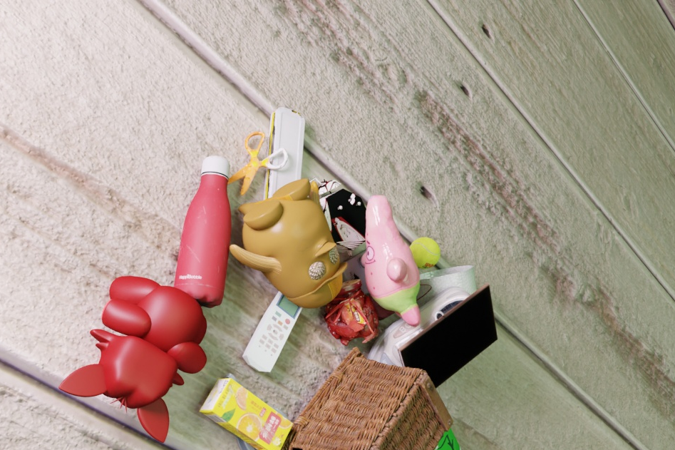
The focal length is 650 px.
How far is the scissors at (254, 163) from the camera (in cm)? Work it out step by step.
Opposite edges: (240, 194), (286, 151)
True size across the view ≈ 10.8 cm
Apparent size = √((286 - 240)² + (194 - 151)²) = 63 px
Distance = focal length · true size / apparent size = 650 · 10.8 / 63 = 111.4 cm
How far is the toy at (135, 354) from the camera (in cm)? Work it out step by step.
Opposite edges: (183, 290), (122, 405)
True size across the view ≈ 17.6 cm
Apparent size = √((183 - 122)² + (405 - 290)²) = 130 px
Distance = focal length · true size / apparent size = 650 · 17.6 / 130 = 88.0 cm
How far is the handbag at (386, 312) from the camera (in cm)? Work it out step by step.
Opposite edges: (377, 314), (432, 286)
True size across the view ≈ 11.8 cm
Apparent size = √((432 - 377)² + (314 - 286)²) = 62 px
Distance = focal length · true size / apparent size = 650 · 11.8 / 62 = 123.7 cm
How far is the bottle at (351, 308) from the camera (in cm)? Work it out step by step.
Opposite edges: (347, 281), (347, 344)
True size across the view ≈ 11.2 cm
Apparent size = 344 - 281 = 63 px
Distance = focal length · true size / apparent size = 650 · 11.2 / 63 = 115.6 cm
